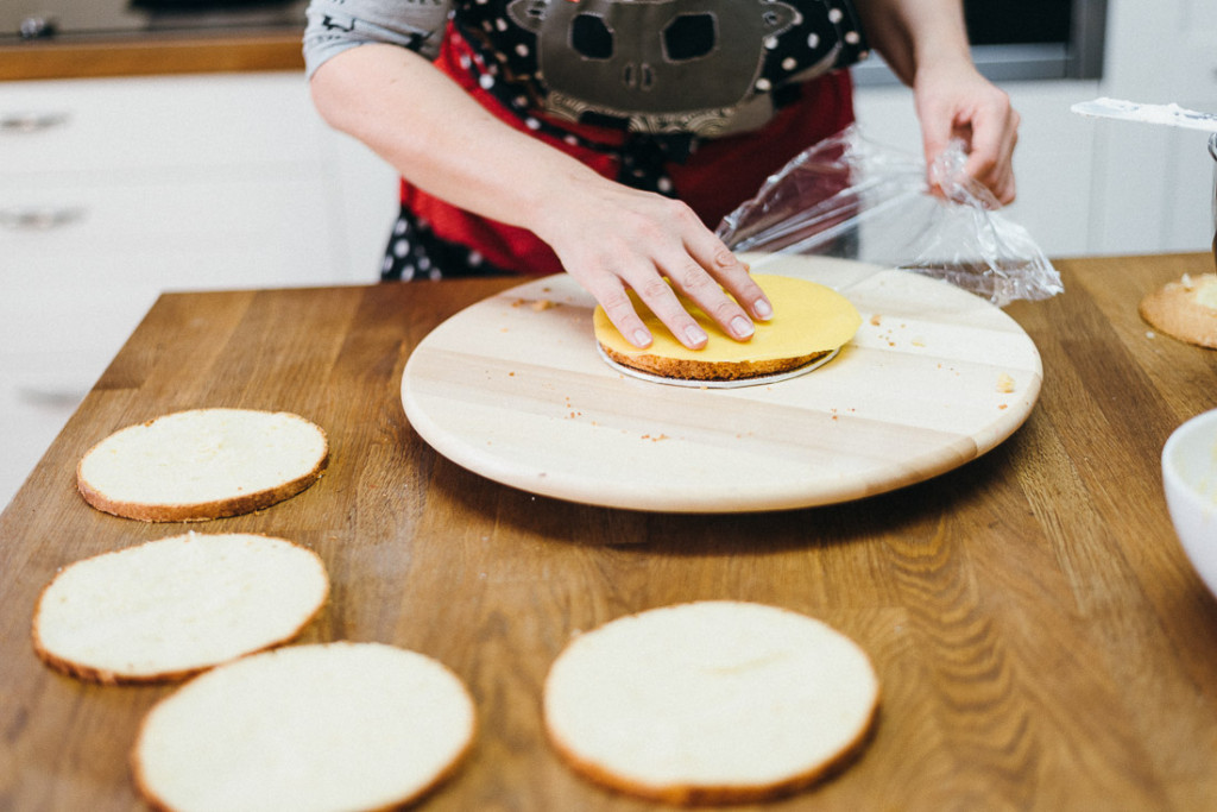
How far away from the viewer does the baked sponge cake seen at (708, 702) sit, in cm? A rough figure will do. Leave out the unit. 77
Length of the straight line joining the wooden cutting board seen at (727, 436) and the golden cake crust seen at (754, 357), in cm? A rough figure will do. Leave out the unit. 8
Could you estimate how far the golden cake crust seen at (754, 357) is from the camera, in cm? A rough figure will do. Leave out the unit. 100
